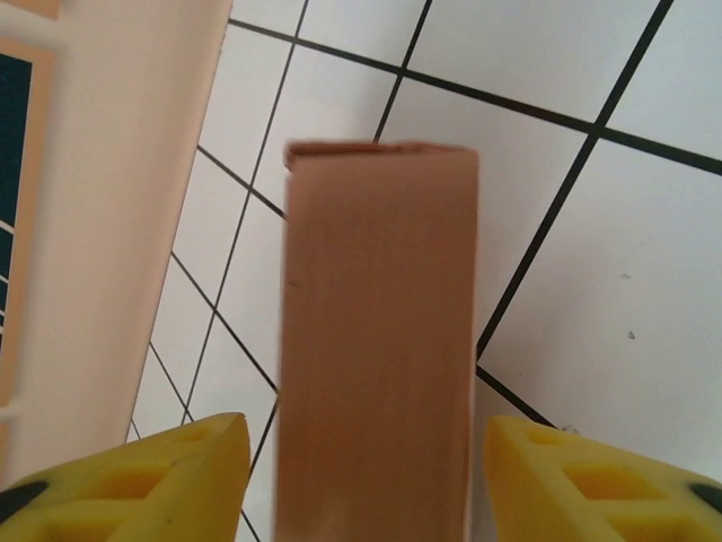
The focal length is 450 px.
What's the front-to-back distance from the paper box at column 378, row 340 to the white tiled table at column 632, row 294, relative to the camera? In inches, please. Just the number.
2.0

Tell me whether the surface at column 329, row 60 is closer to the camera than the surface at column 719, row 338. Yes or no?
No

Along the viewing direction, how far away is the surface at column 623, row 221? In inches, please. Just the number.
5.8

